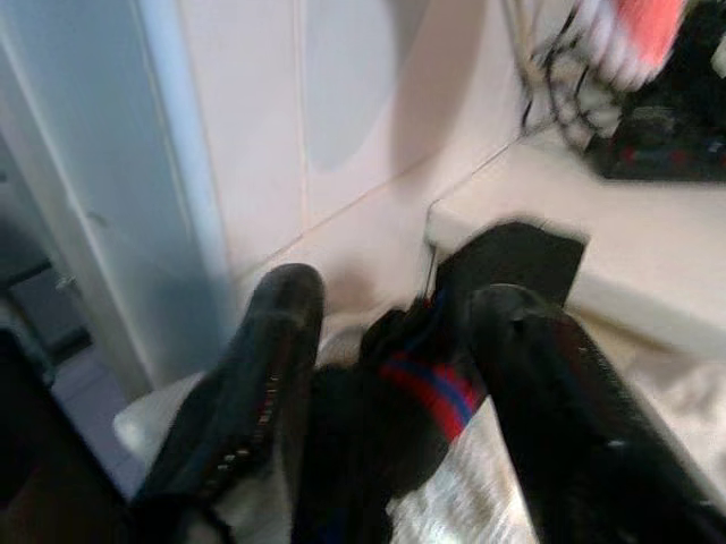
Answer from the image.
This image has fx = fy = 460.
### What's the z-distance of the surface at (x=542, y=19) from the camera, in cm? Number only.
38.7

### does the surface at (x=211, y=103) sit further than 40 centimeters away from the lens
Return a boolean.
False

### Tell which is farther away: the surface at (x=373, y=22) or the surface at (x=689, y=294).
surface at (x=689, y=294)

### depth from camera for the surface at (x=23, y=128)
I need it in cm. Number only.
25.2

